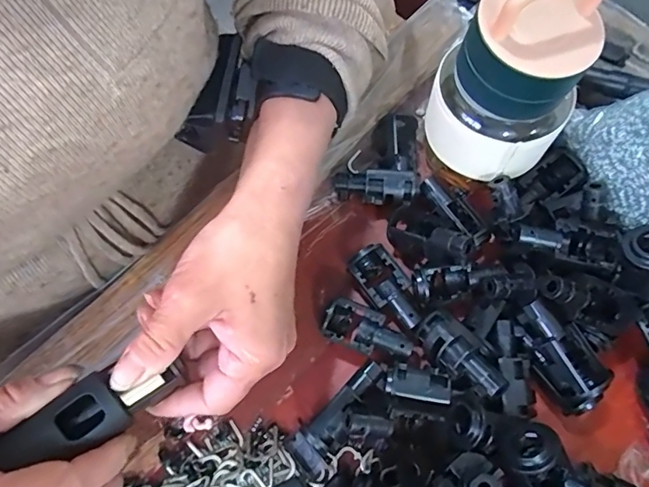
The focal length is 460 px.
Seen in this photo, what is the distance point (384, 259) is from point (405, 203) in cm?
4.1

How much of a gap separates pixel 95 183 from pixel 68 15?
67mm

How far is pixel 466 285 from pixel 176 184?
7.28 inches

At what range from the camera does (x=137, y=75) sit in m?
0.181

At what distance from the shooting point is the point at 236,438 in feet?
0.844

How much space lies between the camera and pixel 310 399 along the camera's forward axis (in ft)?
0.868

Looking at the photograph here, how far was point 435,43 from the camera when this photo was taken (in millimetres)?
335

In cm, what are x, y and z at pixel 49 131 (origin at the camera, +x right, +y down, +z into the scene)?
(-9.8, -4.0, 17.0)

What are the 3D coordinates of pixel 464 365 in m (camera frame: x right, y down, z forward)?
(0.074, 0.064, 0.235)

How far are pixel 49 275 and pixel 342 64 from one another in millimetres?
191

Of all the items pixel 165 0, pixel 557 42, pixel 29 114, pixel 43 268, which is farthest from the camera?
pixel 43 268

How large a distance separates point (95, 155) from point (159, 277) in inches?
4.26

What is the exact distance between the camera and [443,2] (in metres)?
0.346

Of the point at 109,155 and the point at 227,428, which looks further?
the point at 227,428

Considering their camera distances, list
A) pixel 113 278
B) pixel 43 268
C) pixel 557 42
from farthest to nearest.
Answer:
pixel 113 278
pixel 43 268
pixel 557 42

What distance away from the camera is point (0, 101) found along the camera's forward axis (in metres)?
0.159

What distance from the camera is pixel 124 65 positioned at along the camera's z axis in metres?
0.176

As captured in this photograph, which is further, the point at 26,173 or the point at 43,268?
the point at 43,268

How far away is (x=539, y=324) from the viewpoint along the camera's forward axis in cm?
23.5

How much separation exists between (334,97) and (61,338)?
20.7 cm

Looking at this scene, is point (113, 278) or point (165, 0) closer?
point (165, 0)

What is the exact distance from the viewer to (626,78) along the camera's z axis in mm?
274

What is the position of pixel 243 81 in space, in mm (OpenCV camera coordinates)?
(-45, -90, 259)
